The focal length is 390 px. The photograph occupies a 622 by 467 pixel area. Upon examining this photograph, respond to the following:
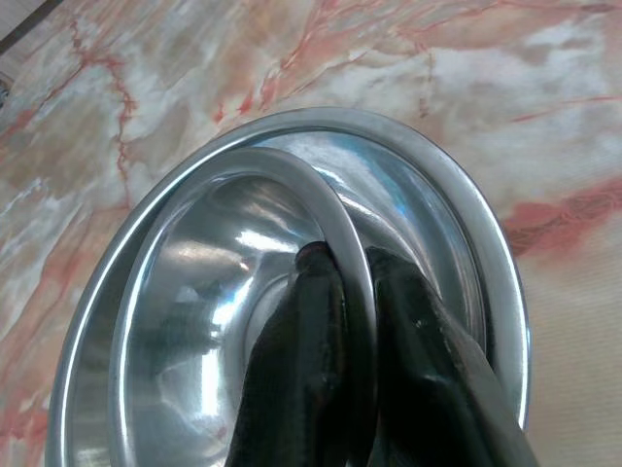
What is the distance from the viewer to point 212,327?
0.506ft

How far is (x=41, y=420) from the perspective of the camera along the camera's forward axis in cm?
21.7

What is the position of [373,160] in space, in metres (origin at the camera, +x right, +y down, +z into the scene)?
(0.021, -0.022, 0.128)

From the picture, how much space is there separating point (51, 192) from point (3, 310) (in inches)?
4.31

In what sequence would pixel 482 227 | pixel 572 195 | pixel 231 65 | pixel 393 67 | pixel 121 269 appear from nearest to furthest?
pixel 482 227 < pixel 572 195 < pixel 121 269 < pixel 393 67 < pixel 231 65

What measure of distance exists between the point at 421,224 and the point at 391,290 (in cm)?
5.0

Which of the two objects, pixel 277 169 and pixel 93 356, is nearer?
pixel 277 169

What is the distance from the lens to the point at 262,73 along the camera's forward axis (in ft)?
0.864

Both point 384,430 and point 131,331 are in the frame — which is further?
point 131,331

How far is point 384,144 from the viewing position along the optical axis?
124 mm

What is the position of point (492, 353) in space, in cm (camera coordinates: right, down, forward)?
(4.2, 2.9, 8.8)

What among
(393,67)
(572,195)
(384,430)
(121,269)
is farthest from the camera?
(393,67)

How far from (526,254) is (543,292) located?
0.014 m

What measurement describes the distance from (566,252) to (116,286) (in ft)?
0.552

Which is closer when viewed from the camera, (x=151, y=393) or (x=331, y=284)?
(x=331, y=284)

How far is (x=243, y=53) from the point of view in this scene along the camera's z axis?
0.290 m

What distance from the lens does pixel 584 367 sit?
0.357 ft

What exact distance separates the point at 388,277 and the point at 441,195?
45mm

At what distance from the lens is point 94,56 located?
0.466m

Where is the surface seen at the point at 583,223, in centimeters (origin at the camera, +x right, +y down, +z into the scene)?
(9.0, -0.1, 12.7)

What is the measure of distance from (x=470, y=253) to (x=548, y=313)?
1.68 inches

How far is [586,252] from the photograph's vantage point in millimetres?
123

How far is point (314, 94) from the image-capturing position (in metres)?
0.225
